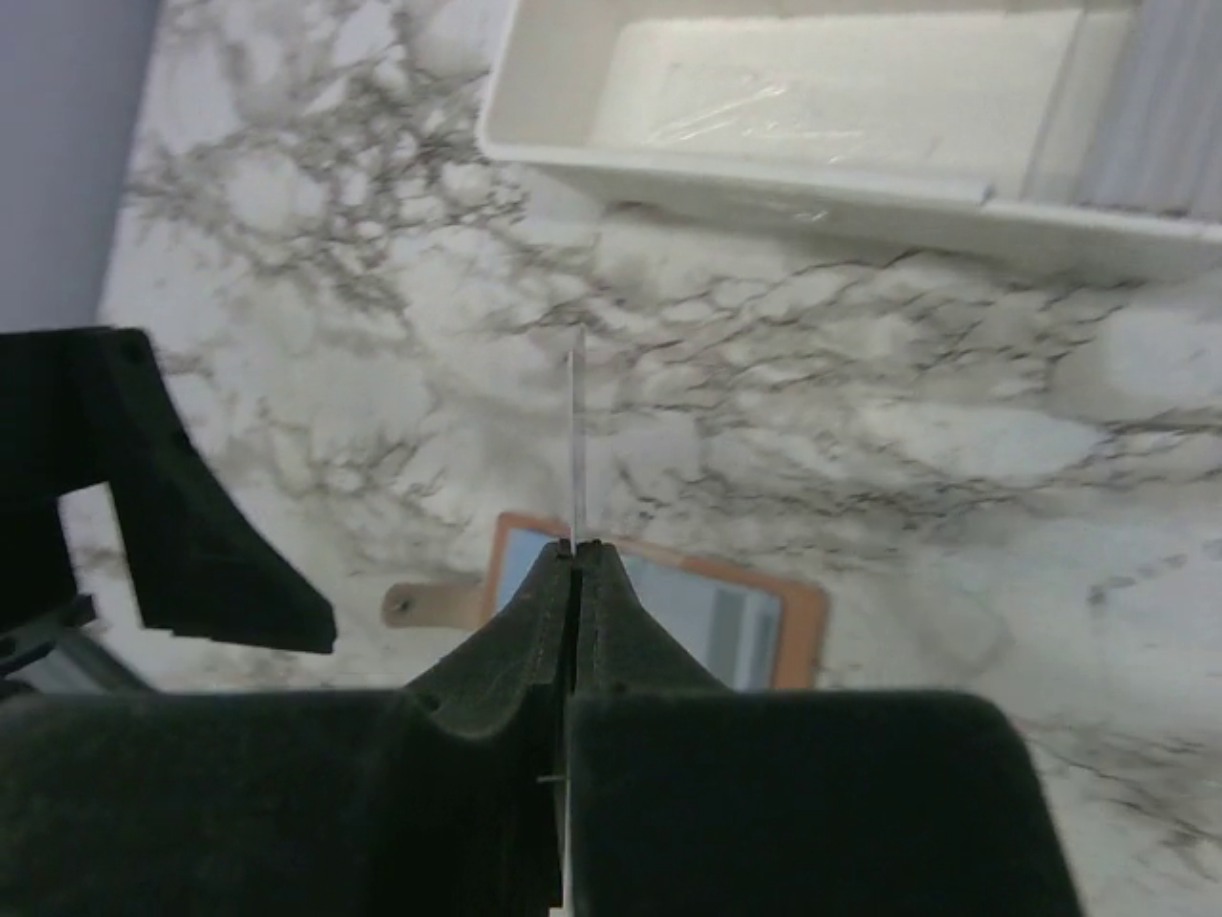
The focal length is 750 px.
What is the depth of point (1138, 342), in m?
0.236
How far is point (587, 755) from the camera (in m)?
0.031
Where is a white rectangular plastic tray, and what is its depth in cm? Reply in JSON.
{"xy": [913, 123], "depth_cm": 27.5}
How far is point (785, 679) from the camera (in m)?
0.279
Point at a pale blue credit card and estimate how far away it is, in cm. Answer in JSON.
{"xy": [728, 621], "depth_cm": 28.9}
